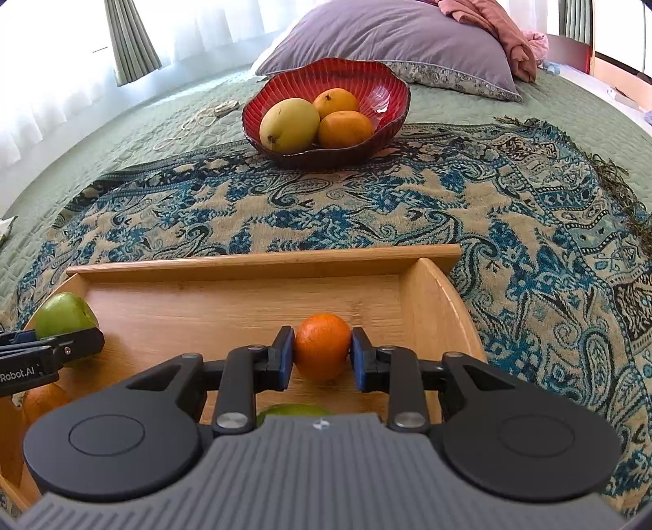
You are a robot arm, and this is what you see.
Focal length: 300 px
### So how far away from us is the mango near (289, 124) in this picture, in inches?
12.5 in.

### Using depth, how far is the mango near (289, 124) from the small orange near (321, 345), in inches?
I'd say 10.7 in.

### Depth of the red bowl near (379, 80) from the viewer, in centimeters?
Depth: 35.6 cm.

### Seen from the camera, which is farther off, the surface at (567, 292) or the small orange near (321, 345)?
It's the surface at (567, 292).

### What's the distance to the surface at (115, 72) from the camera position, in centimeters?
107.7 cm or so.

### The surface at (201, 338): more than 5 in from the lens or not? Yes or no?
yes

